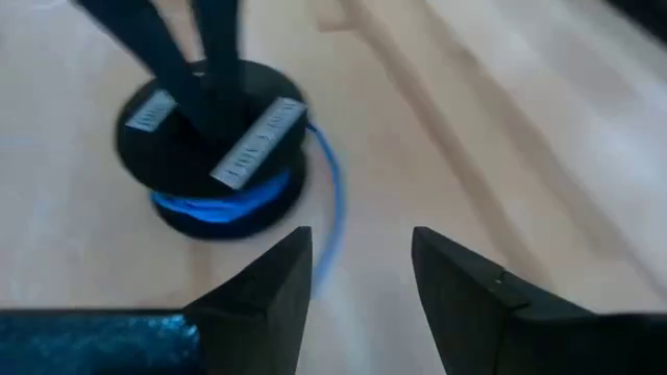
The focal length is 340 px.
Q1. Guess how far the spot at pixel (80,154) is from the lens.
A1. 14.8 cm

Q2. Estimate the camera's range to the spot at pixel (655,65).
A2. 22.0 cm

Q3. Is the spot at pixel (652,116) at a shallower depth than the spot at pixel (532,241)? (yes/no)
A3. no

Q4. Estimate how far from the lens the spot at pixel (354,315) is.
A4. 12.2 cm

